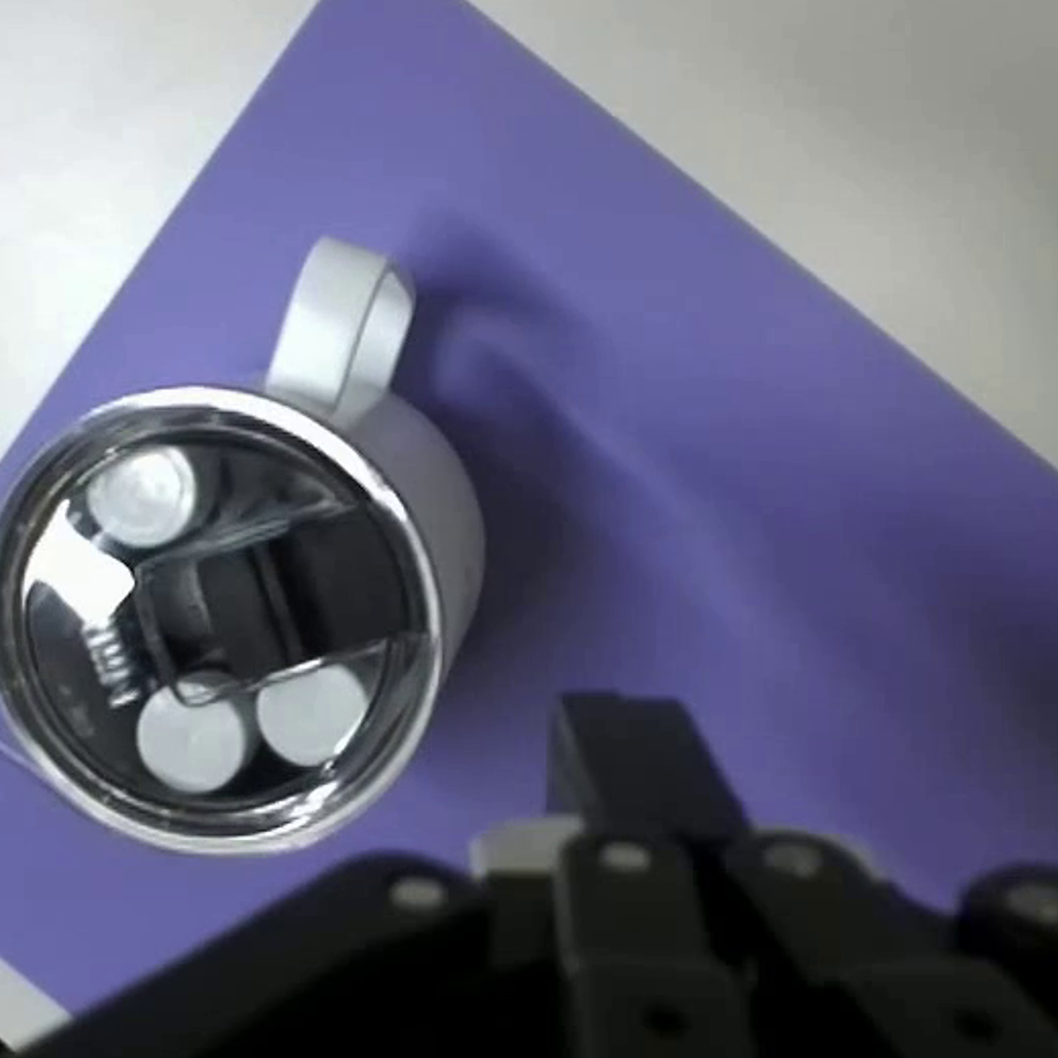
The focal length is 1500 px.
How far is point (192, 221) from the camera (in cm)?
35.1
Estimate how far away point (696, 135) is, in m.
0.328
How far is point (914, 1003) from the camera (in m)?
0.100
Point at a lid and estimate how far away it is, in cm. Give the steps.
Pixel: (210, 567)
Edges: (214, 388), (214, 851)
Apparent size = 851 - 388 = 463 px
Real size ~ 8.6 cm
Depth = focal length * real size / apparent size = 1500 * 8.6 / 463 = 27.9 cm
